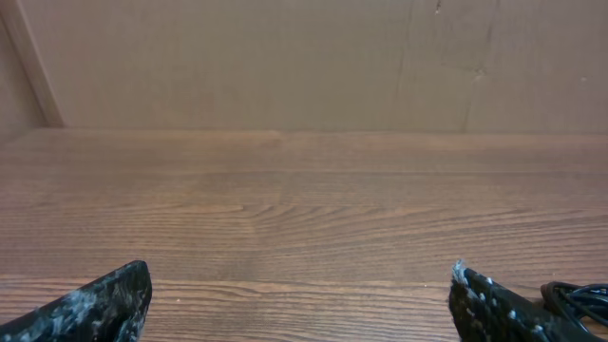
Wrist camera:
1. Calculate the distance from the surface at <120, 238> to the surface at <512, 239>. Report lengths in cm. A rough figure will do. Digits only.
45
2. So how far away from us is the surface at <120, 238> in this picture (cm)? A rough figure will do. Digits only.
35
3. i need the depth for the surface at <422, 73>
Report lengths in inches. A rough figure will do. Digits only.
22
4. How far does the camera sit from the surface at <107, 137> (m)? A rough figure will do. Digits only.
0.59
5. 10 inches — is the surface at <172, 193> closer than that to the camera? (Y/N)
N.
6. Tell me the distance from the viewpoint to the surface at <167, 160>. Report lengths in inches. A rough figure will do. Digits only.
20
